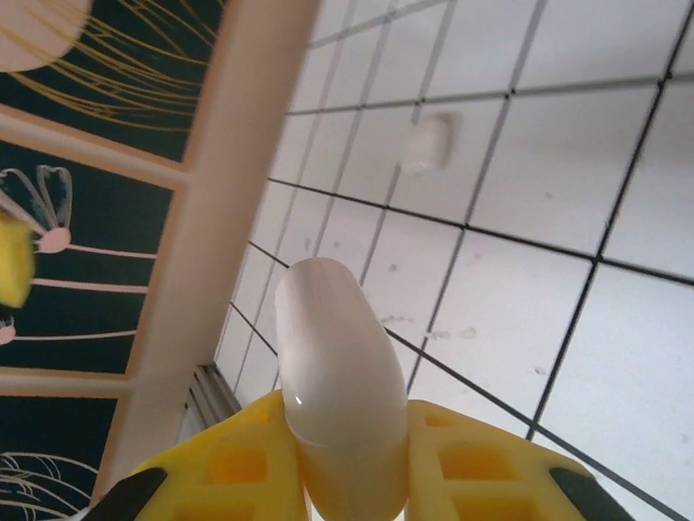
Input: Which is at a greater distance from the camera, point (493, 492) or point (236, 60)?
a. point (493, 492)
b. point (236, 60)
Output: b
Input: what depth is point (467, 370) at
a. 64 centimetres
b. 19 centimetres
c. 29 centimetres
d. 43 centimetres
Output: c
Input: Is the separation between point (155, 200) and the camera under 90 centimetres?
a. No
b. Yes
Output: b
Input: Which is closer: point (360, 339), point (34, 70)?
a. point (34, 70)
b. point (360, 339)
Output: b
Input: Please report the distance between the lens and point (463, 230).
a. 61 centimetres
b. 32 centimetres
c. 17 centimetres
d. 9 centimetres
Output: b
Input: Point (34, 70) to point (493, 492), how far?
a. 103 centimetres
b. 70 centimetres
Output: b
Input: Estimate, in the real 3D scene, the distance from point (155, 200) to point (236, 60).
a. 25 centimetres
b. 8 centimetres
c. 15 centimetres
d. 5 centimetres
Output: a
